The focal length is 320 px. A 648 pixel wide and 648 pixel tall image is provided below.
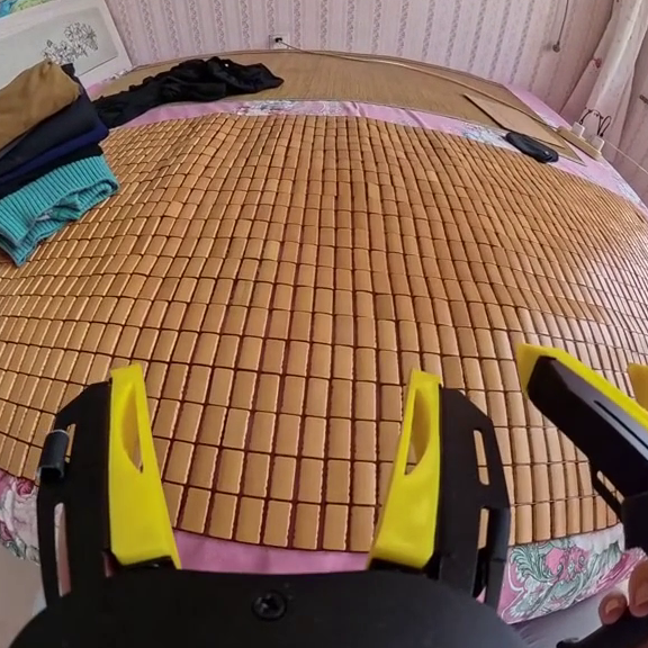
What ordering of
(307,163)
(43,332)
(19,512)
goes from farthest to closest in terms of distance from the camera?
1. (307,163)
2. (43,332)
3. (19,512)

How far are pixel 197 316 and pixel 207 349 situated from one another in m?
0.045

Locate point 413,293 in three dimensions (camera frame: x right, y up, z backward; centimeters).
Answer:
(10.8, 3.8, -37.8)

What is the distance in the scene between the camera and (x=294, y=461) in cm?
25.4

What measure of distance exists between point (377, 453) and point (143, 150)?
2.394ft

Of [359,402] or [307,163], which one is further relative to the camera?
[307,163]

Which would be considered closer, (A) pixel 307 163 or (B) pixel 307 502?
(B) pixel 307 502

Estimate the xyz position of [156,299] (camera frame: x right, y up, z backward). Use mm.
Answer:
(-194, 32, -336)

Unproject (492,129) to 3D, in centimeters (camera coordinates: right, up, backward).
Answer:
(50.6, 57.2, -77.9)

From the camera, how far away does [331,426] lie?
276 mm

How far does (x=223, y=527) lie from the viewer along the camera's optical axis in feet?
0.700

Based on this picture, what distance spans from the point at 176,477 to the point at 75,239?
0.416m

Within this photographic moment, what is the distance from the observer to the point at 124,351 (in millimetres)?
294

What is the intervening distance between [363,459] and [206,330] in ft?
0.673

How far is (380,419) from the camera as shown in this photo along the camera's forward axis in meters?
0.285

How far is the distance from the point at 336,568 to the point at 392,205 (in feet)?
1.552

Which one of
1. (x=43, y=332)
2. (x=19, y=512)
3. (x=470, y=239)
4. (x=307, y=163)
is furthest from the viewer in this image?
(x=307, y=163)

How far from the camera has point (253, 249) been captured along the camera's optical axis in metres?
0.398

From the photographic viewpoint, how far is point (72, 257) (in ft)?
1.225

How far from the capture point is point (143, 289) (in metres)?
0.342

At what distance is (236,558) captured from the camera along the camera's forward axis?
0.659 ft

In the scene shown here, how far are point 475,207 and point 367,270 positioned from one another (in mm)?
270

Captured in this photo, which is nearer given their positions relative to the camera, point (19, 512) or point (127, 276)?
point (19, 512)
